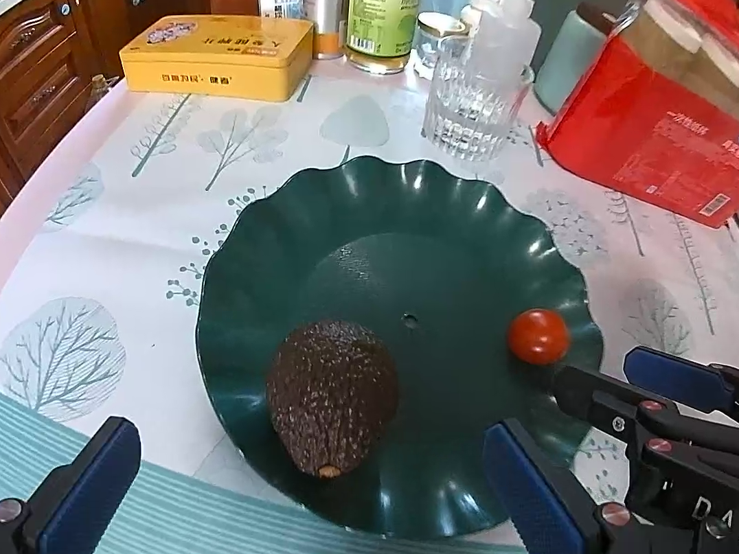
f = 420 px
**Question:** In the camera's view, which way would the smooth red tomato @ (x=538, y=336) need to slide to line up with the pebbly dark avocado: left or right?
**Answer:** left

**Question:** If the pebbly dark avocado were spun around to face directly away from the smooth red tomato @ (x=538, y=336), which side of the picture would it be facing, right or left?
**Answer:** left

